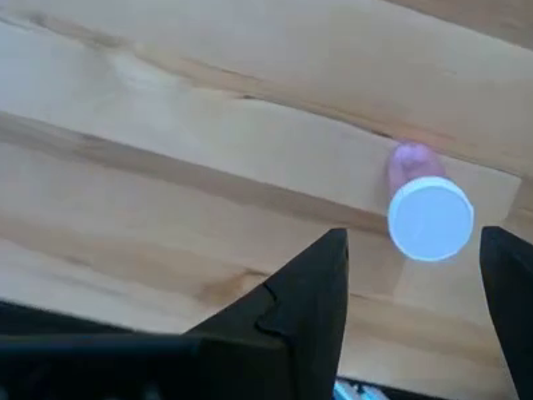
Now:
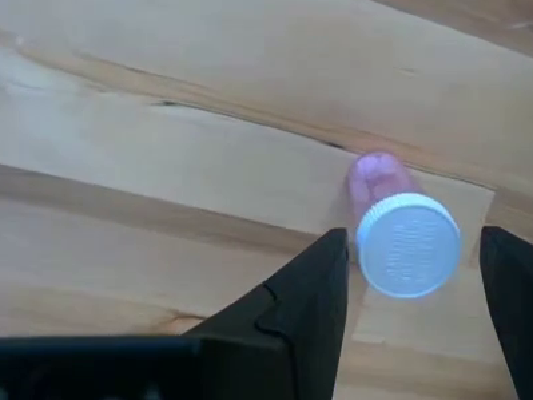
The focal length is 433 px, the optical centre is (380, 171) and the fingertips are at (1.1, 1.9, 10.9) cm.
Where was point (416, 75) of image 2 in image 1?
[453, 75]
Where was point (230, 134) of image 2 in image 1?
[295, 123]
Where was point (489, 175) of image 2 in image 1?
[517, 164]
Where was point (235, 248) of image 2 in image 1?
[295, 217]
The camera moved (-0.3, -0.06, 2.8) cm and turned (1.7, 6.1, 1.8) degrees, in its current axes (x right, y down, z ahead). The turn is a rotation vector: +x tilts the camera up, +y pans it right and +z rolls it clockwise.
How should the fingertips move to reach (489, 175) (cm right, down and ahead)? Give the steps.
Match in image 1: (517, 164)
Lens distortion: small
Corrected for the turn = (517, 164) rotated by (-1.7, -6.1, -1.8) degrees = (468, 173)
Disparity in x = 468 - 489 = -21 px
Pixels from centre = 468 - 380 = 88 px
Depth = (focal length · move right - pixels from centre · move ahead) / disparity = (433 · (-0.3) - 88 · 2.8) / (-21) = (-129.9 - 246.4) / (-21) = -376.3 / (-21) = 17.9 cm
Right of the camera = (x - centre x) · depth / focal length = (489 - 380) · 17.9 / 433 = 4.5 cm
Down from the camera = (y - centre y) · depth / focal length = (175 - 171) · 17.9 / 433 = 0.2 cm
From the fingertips = (right, down, depth) - fingertips = (4.5, 0.2, 17.9) - (1.1, 1.9, 10.9) = (3.4, -1.7, 7.0) cm
Between the fingers? no
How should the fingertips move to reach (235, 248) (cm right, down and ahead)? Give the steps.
Match in image 1: (295, 217)
Lens distortion: small
Corrected for the turn = (295, 217) rotated by (-1.7, -6.1, -1.8) degrees = (247, 235)
Disparity in y = 235 - 248 = -13 px
Pixels from centre = 235 - 171 = 64 px
Depth = (focal length · move down - pixels from centre · move ahead) / disparity = (433 · (-0.06) - 64 · 2.8) / (-13) = (-25.98 - 179.2) / (-13) = -205.18 / (-13) = 15.8 cm
Right of the camera = (x - centre x) · depth / focal length = (235 - 380) · 15.8 / 433 = -5.3 cm
Down from the camera = (y - centre y) · depth / focal length = (248 - 171) · 15.8 / 433 = 2.8 cm
From the fingertips = (right, down, depth) - fingertips = (-5.3, 2.8, 15.8) - (1.1, 1.9, 10.9) = (-6.4, 0.9, 4.9) cm
Between the fingers? no
